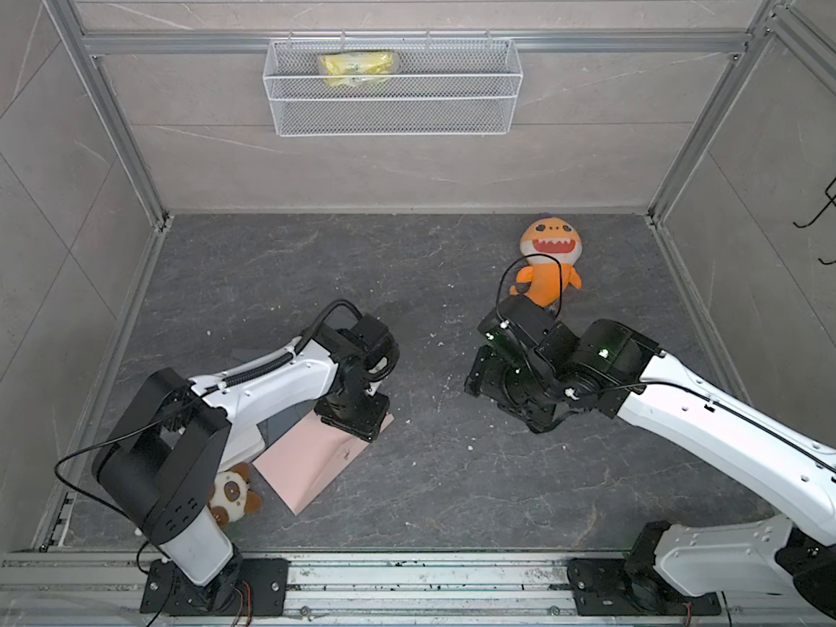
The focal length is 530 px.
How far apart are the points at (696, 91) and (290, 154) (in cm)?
83.1
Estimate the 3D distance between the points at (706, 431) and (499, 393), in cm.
24.1
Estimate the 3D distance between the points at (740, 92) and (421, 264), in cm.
69.3
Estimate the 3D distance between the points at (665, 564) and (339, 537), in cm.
44.1
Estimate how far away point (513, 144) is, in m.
1.129
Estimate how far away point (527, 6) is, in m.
0.904
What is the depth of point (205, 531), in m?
0.576
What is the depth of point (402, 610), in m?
0.744
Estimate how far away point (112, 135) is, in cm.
106.4
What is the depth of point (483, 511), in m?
0.822
